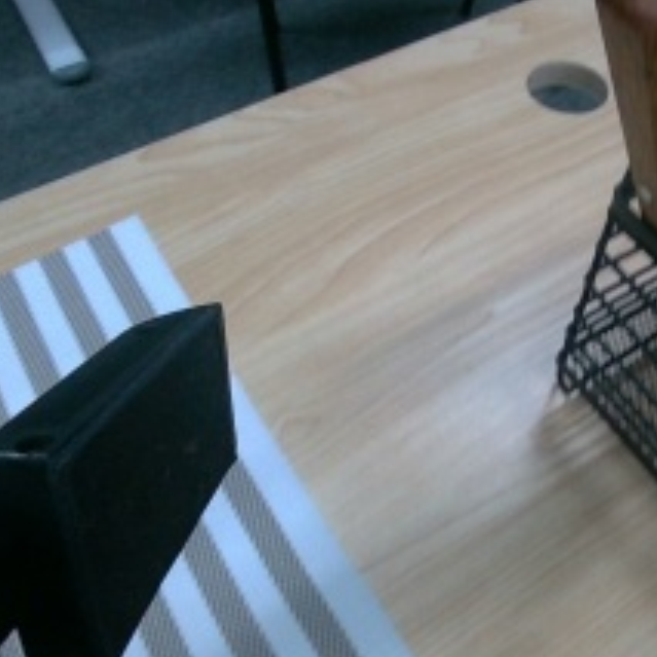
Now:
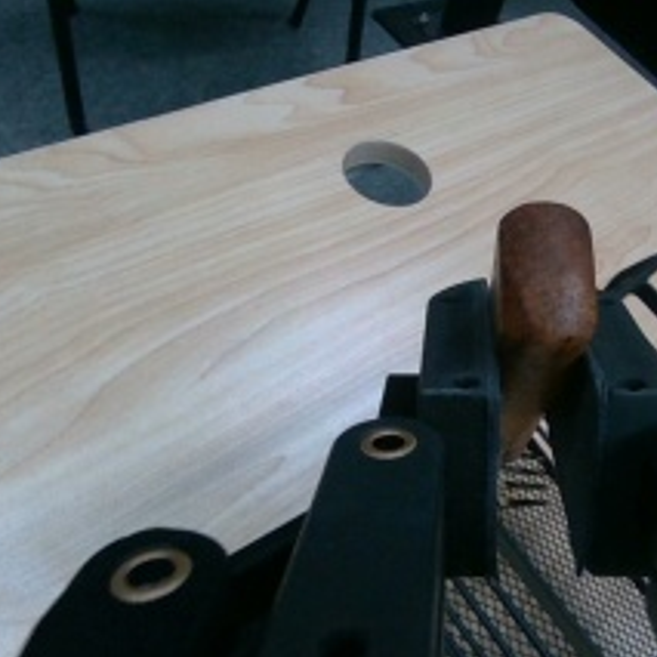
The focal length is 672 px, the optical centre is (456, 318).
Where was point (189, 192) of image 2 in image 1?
[400, 115]
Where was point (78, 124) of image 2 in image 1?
hidden
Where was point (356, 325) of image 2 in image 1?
[547, 210]
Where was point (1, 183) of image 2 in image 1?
[261, 120]
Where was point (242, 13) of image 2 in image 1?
[416, 11]
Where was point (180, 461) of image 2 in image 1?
[410, 314]
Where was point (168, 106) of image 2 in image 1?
hidden
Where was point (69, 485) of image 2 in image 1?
[329, 329]
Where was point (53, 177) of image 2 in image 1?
[297, 112]
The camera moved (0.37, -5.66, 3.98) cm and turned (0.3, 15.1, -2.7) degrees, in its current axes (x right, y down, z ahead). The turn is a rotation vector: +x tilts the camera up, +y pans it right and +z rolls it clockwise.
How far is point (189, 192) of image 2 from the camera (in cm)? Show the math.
Same point in image 1: (400, 115)
Lens distortion: small
With the camera's turn undone = (400, 115) rotated by (-0.3, -15.1, 2.7) degrees = (224, 100)
Parallax in y = 100 - 192 = -92 px
Pixels from centre = 100 - 318 = -218 px
Depth = (focal length * move down - pixels from centre * move ahead) / parallax = (672 * (-5.66) - (-218) * 3.98) / (-92) = (-3803.52 - (-867.64)) / (-92) = -2935.88 / (-92) = 31.9 cm
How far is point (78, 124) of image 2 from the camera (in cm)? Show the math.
Same point in image 1: hidden, so can't triangulate
Estimated depth ~ 99.4 cm
